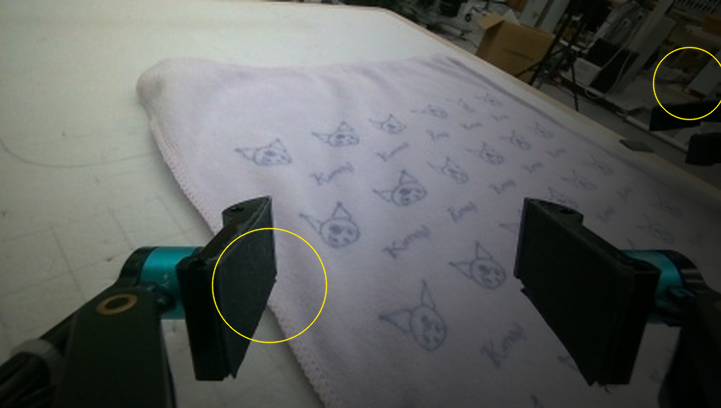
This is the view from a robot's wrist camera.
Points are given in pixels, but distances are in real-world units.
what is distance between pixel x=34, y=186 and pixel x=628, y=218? Around 0.35 m.
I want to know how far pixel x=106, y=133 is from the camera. Estimated at 0.19 m.
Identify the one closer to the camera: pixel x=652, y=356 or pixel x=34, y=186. It looks like pixel x=34, y=186 is nearer.
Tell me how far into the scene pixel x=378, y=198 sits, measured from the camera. I'd say 0.21 m.
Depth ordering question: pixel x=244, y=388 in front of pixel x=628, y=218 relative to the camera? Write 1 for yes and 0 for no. 1
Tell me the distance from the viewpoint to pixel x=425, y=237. Maybe 0.19 m.
